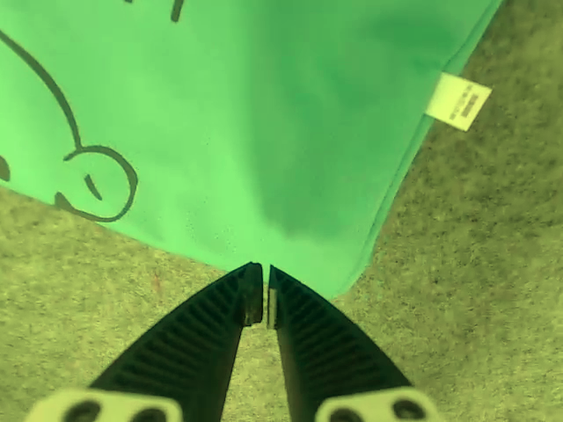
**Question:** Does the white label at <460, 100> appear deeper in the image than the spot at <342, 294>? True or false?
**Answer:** false

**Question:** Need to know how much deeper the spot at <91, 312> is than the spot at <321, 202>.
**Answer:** About 3.6 cm further away.

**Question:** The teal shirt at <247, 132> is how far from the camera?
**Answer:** 15.4 cm.

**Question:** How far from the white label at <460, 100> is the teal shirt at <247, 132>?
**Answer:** 7.9 cm or so.

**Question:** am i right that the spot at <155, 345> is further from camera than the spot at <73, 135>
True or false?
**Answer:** false

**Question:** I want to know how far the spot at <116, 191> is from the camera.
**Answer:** It's about 16.9 cm away.

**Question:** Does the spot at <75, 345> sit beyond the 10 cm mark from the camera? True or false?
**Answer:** true

